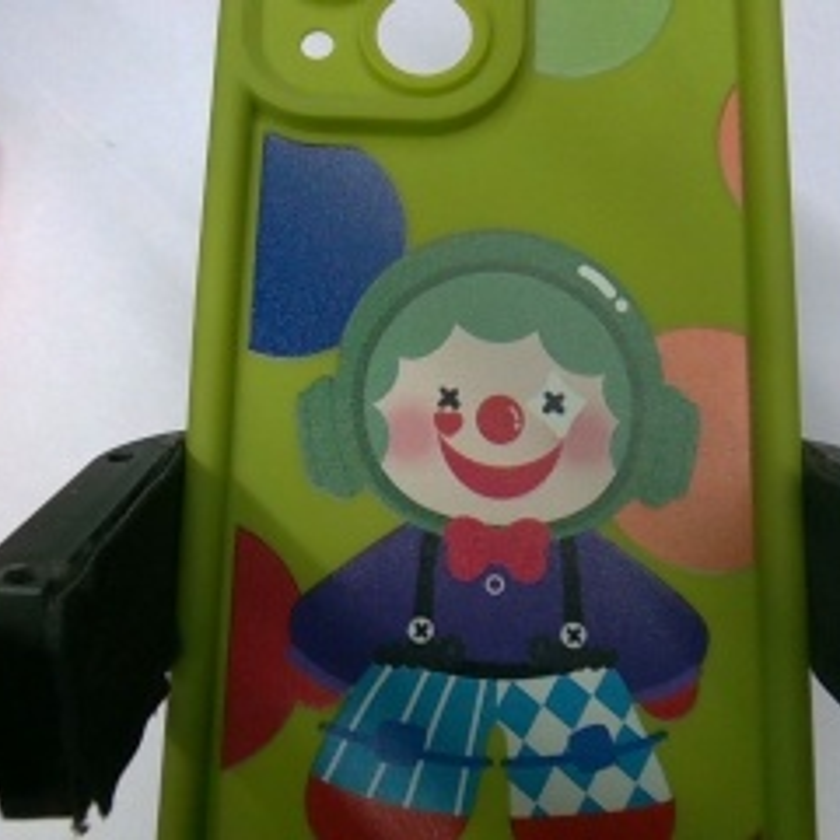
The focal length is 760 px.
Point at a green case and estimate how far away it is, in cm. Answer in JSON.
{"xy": [495, 659], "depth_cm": 7.8}
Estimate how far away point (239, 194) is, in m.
0.085
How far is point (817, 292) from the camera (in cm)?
18.3
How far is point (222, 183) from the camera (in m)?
0.085
